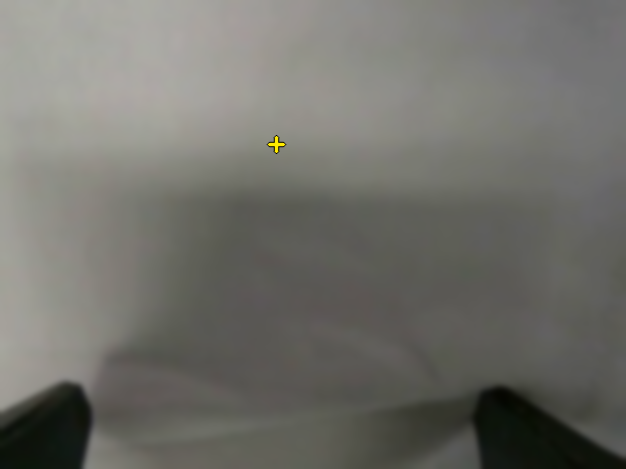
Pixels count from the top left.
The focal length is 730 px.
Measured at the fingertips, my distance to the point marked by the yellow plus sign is 0.054 m.
